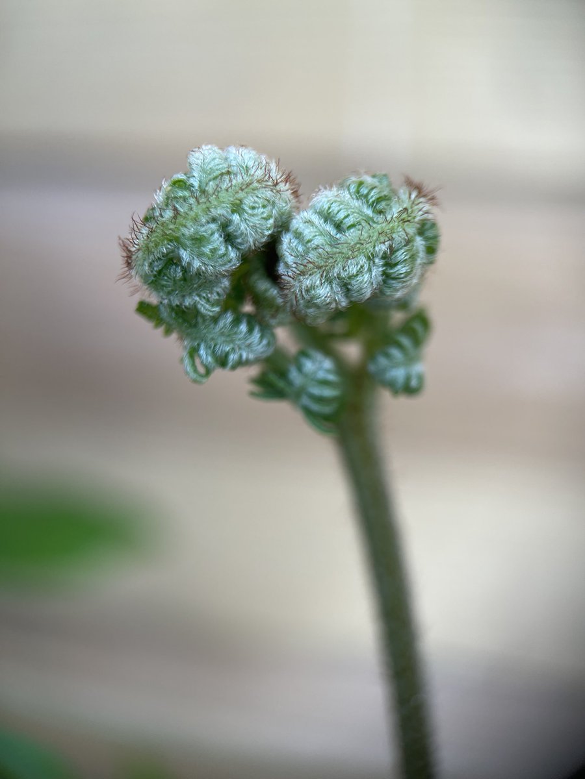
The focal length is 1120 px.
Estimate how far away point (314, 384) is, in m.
0.127
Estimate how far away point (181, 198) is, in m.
0.110
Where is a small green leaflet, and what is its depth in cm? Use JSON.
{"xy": [304, 385], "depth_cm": 12.7}
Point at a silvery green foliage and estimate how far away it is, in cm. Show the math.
Position in the image: (286, 276)
Edge pixels: (132, 232), (424, 316)
Span in pixels = sqrt((424 - 132)^2 + (316 - 232)^2) = 304 px
Actual span ≈ 3.1 cm
Depth = focal length * actual span / span in pixels = 1120 * 3.1 / 304 = 11.4 cm
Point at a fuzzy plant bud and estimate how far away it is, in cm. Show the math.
Position in the image: (215, 258)
Edge pixels: (203, 379), (227, 148)
Span in pixels = sqrt((227 - 203)^2 + (379 - 148)^2) = 232 px
Actual span ≈ 2.3 cm
Depth = focal length * actual span / span in pixels = 1120 * 2.3 / 232 = 11.1 cm
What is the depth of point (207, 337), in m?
0.117
